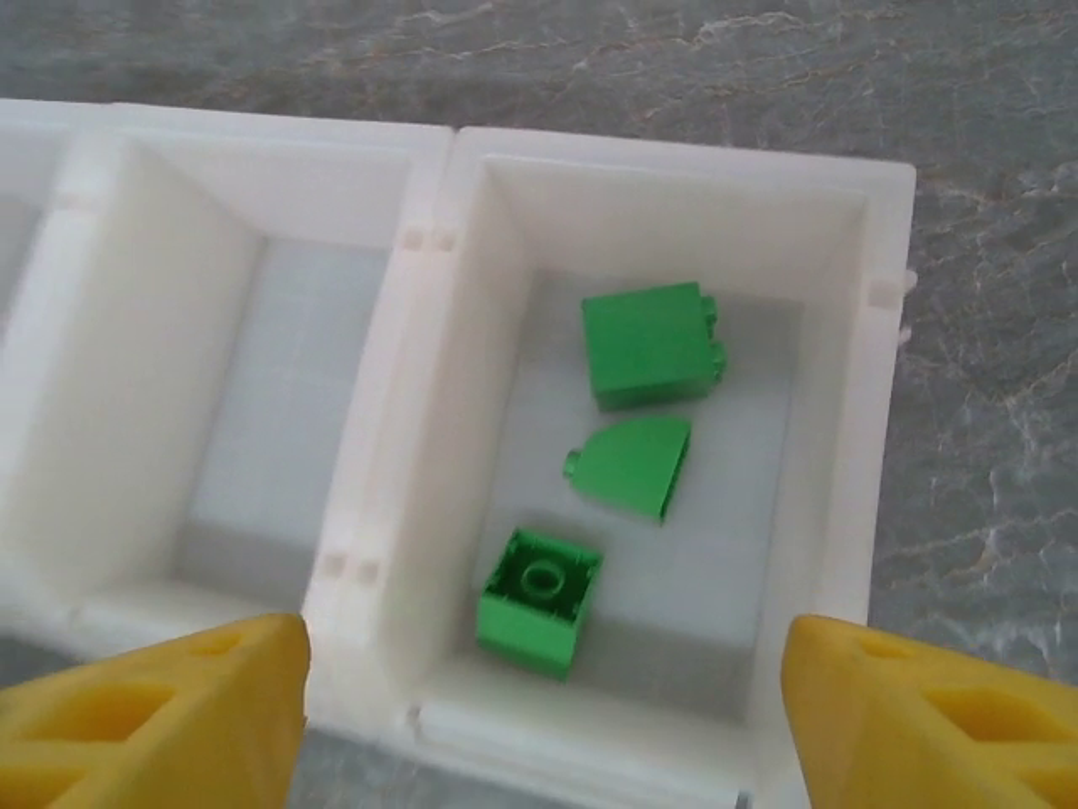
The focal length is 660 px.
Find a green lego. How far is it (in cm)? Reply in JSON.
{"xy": [541, 589], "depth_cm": 20.8}
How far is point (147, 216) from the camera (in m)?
0.21
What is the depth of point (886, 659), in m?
0.08
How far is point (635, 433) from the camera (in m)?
0.20
